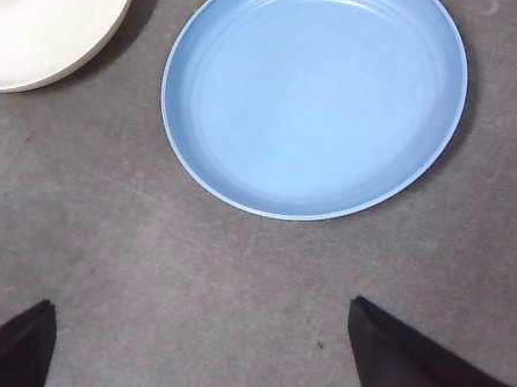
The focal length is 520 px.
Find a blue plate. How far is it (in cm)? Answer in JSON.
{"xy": [315, 80], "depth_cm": 37.1}
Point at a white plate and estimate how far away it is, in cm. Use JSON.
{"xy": [23, 5], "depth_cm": 46.5}
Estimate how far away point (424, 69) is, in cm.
35.1
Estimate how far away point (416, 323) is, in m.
0.307
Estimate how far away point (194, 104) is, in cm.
38.5
